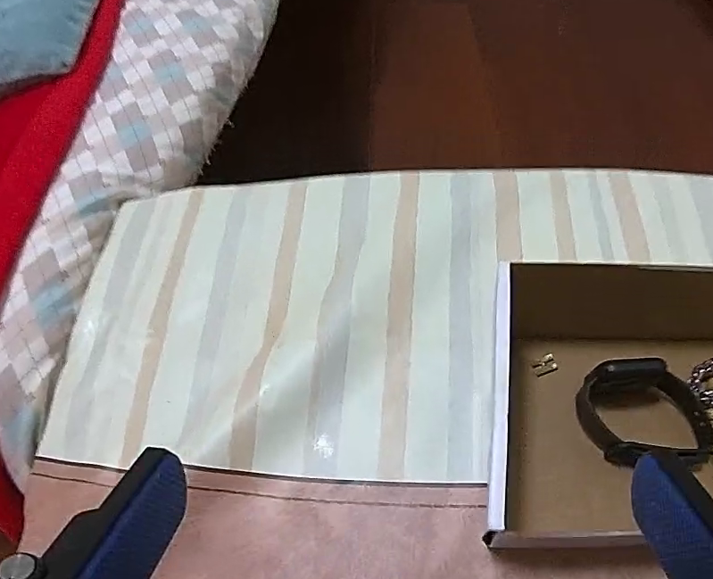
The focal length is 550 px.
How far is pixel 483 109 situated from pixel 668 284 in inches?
35.88

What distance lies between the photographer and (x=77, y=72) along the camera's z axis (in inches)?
18.58

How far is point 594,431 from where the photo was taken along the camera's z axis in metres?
0.245

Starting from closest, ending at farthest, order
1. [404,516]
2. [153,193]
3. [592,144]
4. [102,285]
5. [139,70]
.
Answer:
[404,516], [102,285], [153,193], [139,70], [592,144]

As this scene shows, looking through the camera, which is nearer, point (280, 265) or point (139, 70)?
point (280, 265)

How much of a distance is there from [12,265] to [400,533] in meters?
0.318

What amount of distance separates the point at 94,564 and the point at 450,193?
12.61 inches

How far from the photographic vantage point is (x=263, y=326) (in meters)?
0.327

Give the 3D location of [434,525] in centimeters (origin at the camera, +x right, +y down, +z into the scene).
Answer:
(3.6, 11.5, 24.8)

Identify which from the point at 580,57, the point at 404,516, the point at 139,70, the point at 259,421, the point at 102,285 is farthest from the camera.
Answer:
the point at 580,57

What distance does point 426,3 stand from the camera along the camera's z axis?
1.336 metres

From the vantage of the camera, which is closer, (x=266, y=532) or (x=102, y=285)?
(x=266, y=532)

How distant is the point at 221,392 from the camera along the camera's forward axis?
1.005ft

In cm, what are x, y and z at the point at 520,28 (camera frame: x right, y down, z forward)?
(39.8, -65.7, 121.2)

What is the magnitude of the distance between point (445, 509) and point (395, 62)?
1.133 m

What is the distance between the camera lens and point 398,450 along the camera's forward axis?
0.892ft

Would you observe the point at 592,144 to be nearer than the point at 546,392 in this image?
No

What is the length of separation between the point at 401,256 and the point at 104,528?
0.269 metres

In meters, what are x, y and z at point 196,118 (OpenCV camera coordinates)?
(-0.153, -0.161, 0.485)

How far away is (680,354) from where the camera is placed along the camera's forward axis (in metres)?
0.266

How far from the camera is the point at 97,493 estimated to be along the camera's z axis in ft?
0.927

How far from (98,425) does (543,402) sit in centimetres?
26.3

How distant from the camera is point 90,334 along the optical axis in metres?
0.346
